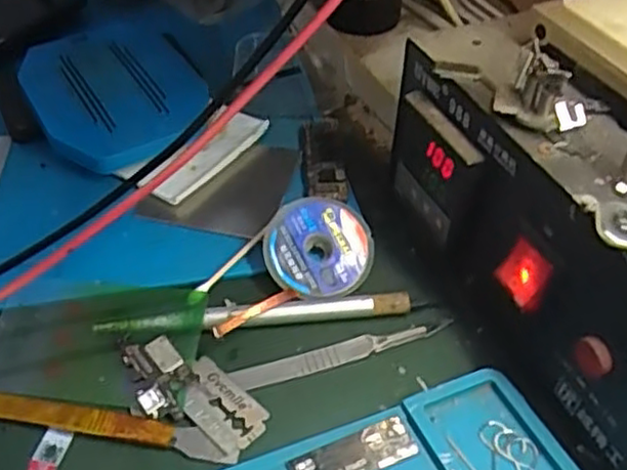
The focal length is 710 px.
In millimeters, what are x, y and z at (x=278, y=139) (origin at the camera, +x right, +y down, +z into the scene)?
(-19, -50, 373)

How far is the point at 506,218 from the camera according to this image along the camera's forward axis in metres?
0.26

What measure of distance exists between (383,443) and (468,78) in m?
0.13

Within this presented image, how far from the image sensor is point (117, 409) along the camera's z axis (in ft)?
0.85

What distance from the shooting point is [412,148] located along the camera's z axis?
0.978 feet

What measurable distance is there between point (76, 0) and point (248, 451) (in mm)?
347

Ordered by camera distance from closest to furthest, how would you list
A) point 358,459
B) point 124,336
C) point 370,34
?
point 358,459, point 124,336, point 370,34

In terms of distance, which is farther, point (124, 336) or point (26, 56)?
point (26, 56)

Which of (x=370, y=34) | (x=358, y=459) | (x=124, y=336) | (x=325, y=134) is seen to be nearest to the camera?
(x=358, y=459)

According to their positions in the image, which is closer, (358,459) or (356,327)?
(358,459)

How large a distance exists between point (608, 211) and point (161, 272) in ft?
0.58

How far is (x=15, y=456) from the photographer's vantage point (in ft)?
0.80

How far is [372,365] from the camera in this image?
0.28m

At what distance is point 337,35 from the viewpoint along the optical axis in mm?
419

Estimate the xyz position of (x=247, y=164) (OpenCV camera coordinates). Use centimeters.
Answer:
(-3.4, -3.6, 36.2)

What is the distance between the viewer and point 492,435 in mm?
258

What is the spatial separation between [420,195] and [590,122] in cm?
7.2

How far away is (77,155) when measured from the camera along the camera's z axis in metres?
0.34

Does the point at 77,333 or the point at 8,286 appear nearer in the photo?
the point at 8,286

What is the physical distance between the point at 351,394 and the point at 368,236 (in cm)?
7.0

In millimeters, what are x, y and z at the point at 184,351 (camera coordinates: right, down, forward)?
(-50, 45, 271)

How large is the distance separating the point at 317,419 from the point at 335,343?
1.38 inches

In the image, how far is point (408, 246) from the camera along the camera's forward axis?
32.9 cm
